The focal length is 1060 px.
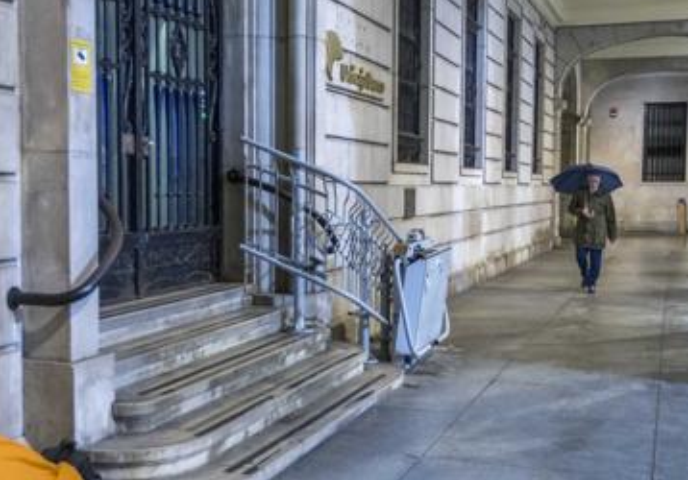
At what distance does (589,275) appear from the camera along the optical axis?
14868 millimetres

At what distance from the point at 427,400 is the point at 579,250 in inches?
308

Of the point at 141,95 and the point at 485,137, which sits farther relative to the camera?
the point at 485,137

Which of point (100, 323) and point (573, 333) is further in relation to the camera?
point (573, 333)

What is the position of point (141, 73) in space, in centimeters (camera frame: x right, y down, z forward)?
(-131, -108, 683)

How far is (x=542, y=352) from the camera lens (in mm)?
9556

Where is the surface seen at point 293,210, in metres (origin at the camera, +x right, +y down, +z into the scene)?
(-0.39, -0.23, 8.12)

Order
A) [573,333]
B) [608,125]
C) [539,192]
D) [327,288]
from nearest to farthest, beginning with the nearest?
[327,288]
[573,333]
[539,192]
[608,125]

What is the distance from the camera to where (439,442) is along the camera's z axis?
20.5 ft

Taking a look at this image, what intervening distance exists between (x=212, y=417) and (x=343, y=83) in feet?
14.2

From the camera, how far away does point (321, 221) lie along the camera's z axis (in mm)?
8095

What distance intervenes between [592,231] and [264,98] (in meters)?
7.58

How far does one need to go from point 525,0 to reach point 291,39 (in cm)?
1391

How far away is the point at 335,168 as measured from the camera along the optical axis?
9.10 metres

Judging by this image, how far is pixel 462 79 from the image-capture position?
15.0 metres

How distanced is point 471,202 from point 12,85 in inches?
461

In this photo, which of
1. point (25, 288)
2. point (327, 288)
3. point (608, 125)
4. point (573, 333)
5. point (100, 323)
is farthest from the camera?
point (608, 125)

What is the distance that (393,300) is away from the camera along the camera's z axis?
852 centimetres

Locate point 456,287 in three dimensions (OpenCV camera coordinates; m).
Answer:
(1.53, 0.65, 14.73)

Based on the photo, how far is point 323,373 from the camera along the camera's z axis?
7.13m

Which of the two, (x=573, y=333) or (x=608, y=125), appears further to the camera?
(x=608, y=125)

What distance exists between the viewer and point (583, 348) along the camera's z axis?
32.1 ft

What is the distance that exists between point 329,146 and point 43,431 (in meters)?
4.51
